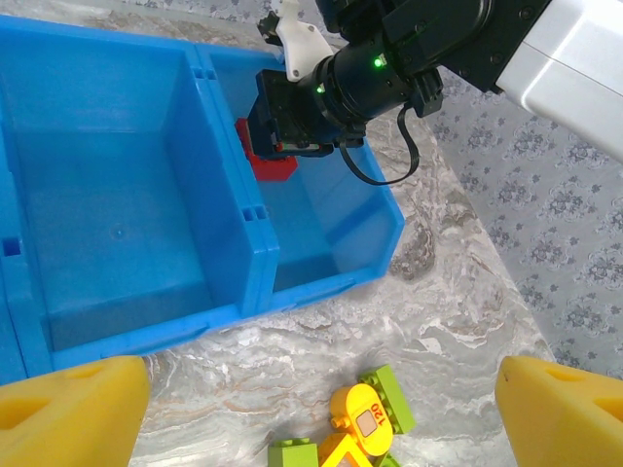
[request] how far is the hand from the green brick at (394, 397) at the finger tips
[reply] 0.316 meters.
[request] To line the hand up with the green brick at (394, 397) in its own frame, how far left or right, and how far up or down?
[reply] Right by 0.073 meters / down by 0.234 meters.
